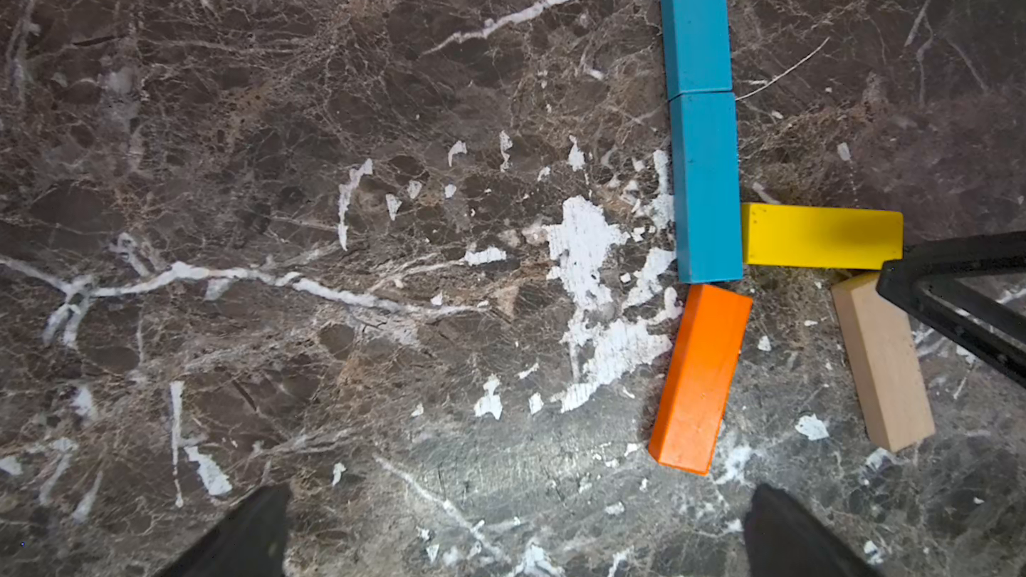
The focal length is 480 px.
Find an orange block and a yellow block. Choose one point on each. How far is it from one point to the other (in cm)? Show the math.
Orange block: at (707, 350), depth ≈ 24.9 cm
Yellow block: at (816, 237), depth ≈ 25.1 cm
Gap across the image ≈ 8.0 cm
Depth gap = 25.1 - 24.9 = 0.2 cm
Straight-line distance = √(gap across the image² + depth gap²) = √(8.0² + 0.2²) = 8.0 cm
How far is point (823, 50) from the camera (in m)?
0.269
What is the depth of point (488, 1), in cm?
24.2
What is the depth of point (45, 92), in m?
0.215
